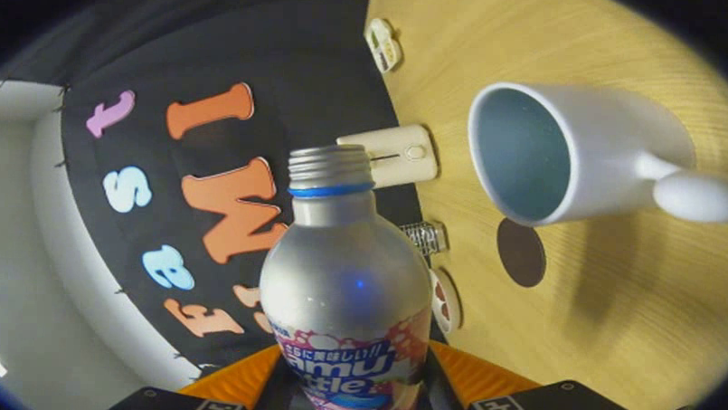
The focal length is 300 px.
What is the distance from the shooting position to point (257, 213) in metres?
0.779

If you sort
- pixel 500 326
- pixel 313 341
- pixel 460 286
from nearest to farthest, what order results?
pixel 313 341 < pixel 500 326 < pixel 460 286

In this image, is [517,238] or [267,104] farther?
[267,104]

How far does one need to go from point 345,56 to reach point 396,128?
41.8cm

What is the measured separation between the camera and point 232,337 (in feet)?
3.118

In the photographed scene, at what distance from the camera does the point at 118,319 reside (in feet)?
3.393

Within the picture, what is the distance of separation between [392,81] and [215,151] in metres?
0.514

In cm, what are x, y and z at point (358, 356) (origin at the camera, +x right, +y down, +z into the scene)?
(-0.2, 6.5, 8.2)

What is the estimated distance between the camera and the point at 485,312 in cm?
36.9

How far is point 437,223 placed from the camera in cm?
56.0

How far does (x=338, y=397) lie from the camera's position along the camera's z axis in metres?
0.088

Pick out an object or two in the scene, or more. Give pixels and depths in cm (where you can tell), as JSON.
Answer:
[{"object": "silver metal bottle", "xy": [345, 283], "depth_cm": 8.3}, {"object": "cream box", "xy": [395, 155], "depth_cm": 44.1}, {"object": "wooden table", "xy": [630, 310]}, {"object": "white cup", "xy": [581, 153]}, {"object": "round brown coaster", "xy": [520, 252], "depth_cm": 26.0}]

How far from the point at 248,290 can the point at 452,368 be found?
92.1cm

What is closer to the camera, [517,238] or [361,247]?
[361,247]

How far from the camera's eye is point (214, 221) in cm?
78.8

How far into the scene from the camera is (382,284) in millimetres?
86

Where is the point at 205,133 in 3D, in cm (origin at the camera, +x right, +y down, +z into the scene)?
(-43.5, -27.3, 70.8)

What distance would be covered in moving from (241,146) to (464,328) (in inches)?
30.07
